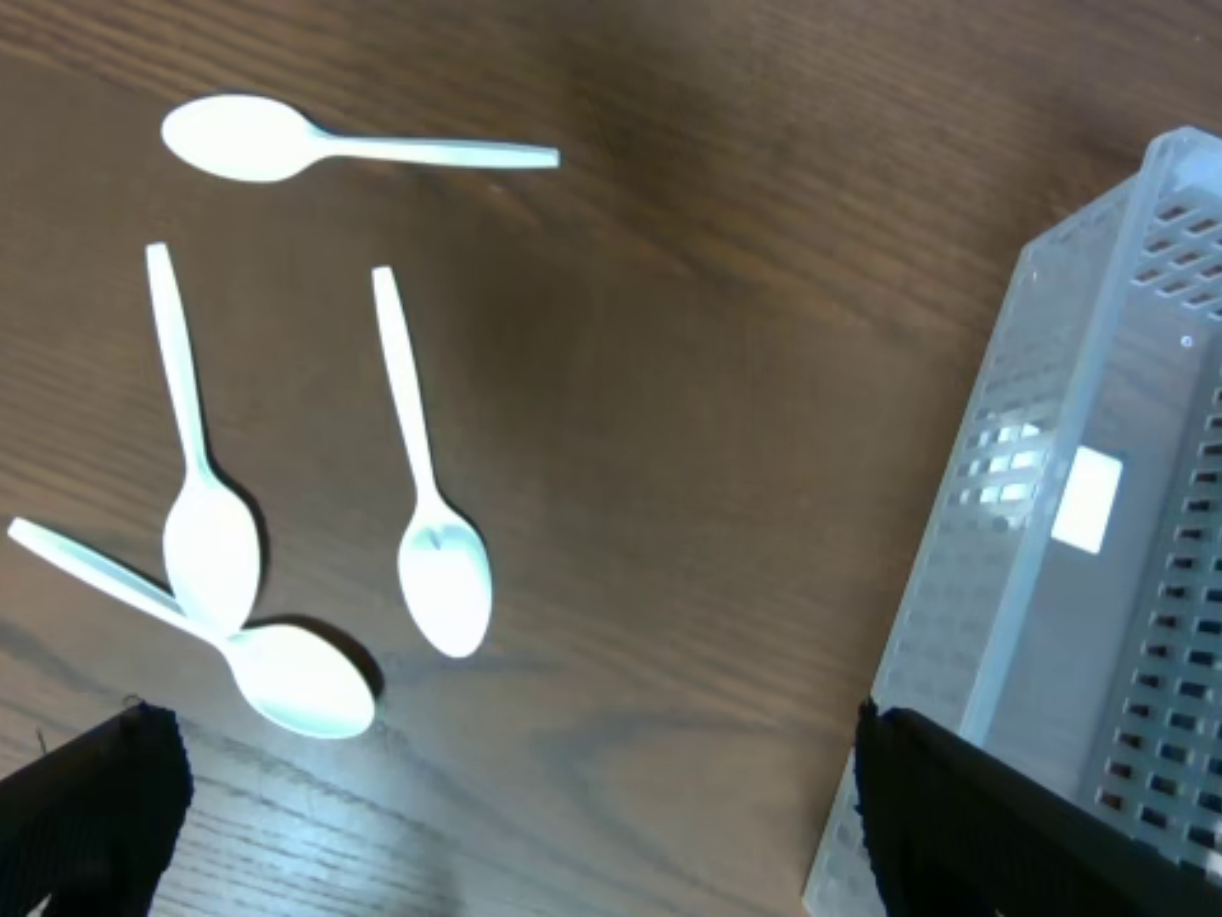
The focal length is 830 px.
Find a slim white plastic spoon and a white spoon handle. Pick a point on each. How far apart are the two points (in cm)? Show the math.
Slim white plastic spoon: at (446, 587), depth ≈ 34.7 cm
White spoon handle: at (159, 266), depth ≈ 35.4 cm
Difference in the image plane ≈ 18.4 cm
Depth difference = 35.4 - 34.7 = 0.7 cm
Total distance = √(difference in the image plane² + depth difference²) = √(18.4² + 0.7²) = 18.4 cm
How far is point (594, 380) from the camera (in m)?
0.366
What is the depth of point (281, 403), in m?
0.353
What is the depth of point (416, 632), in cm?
34.8
